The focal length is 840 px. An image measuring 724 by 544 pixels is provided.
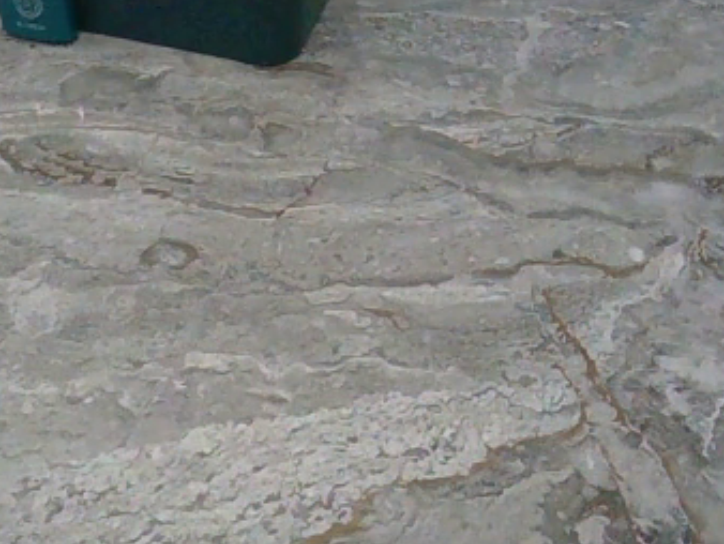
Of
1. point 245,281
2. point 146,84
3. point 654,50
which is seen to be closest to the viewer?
point 245,281

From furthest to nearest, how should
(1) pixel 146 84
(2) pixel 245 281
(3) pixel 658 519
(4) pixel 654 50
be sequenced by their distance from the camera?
(4) pixel 654 50
(1) pixel 146 84
(2) pixel 245 281
(3) pixel 658 519

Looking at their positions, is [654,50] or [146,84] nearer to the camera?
[146,84]

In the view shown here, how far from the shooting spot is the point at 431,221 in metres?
0.233

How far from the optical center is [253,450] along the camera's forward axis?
178mm

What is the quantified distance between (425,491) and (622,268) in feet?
0.292

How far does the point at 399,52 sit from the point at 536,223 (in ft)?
0.288

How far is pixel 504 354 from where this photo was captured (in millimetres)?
204

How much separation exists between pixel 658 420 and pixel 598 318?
31mm

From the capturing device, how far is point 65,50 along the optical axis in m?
0.273

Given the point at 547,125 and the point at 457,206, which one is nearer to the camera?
the point at 457,206

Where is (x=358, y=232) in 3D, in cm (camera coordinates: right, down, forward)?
(-0.1, -1.0, 22.8)

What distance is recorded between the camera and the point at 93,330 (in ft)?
0.642

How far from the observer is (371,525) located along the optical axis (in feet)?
0.554

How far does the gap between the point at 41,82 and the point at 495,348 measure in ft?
0.540

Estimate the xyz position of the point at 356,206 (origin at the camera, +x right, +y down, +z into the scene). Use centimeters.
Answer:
(-0.2, -1.8, 23.5)

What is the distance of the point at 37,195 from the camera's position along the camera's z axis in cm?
22.5

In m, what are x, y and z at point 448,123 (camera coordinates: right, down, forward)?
(0.026, -0.046, 0.265)

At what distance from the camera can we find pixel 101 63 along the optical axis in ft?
0.886

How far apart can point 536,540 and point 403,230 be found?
92mm

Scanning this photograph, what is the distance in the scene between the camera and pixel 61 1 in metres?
0.263

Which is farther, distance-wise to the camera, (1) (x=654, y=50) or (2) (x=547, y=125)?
(1) (x=654, y=50)

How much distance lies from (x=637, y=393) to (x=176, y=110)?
155 millimetres
